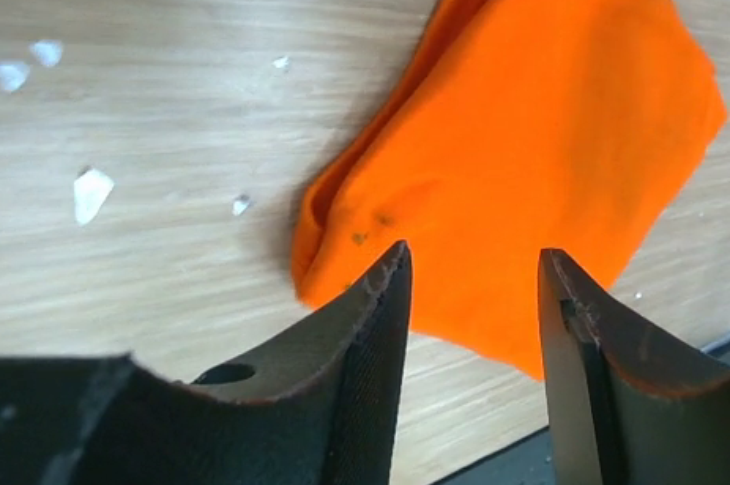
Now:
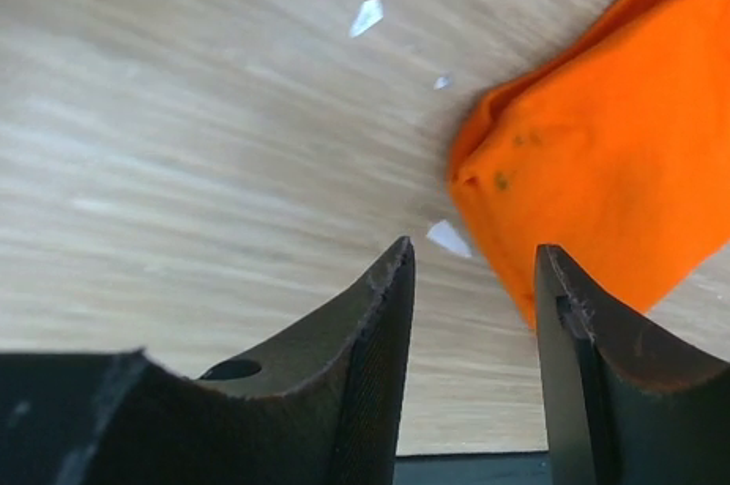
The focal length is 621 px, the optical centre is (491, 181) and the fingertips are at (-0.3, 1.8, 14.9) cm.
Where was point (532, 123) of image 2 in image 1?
[374, 205]
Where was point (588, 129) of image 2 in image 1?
[458, 168]
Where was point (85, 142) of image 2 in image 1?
out of view
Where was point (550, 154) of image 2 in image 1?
[412, 225]
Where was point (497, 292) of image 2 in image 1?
[426, 342]
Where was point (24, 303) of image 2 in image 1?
out of view
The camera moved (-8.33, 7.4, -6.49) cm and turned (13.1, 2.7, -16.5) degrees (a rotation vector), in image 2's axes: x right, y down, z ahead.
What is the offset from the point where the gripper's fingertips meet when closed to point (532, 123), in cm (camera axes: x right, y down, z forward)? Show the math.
In image 1: (374, 205)
Lens distortion: small
Corrected for the turn = (374, 205) rotated by (-13.1, -2.7, 16.5) degrees = (317, 309)
Shift in x = 317 - 532 = -215 px
Pixels from centre = 317 - 491 = -174 px
Depth = (focal length · move right - pixels from centre · move ahead) / shift = (621 · (-8.33) - (-174) · (-6.49)) / (-215) = (-5172.93 - 1129.26) / (-215) = -6302.19 / (-215) = 29.3 cm
Right of the camera = (x - centre x) · depth / focal length = (532 - 491) · 29.3 / 621 = 1.9 cm
Down from the camera = (y - centre y) · depth / focal length = (123 - 181) · 29.3 / 621 = -2.7 cm
From the fingertips = (right, down, depth) - fingertips = (1.9, -2.7, 29.3) - (-0.3, 1.8, 14.9) = (2.2, -4.5, 14.4) cm
Would the fingertips close on that exact spot? no
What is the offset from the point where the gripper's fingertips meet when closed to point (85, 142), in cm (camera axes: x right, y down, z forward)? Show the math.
In image 1: out of view, so can't triangulate
Estimated depth ≈ 20.7 cm
Right of the camera ≈ -13.7 cm
Down from the camera ≈ -1.3 cm
From the fingertips = (right, down, depth) - fingertips = (-13.7, -1.3, 20.7) - (-0.3, 1.8, 14.9) = (-13.4, -3.1, 5.8) cm
Would the fingertips close on that exact spot? no
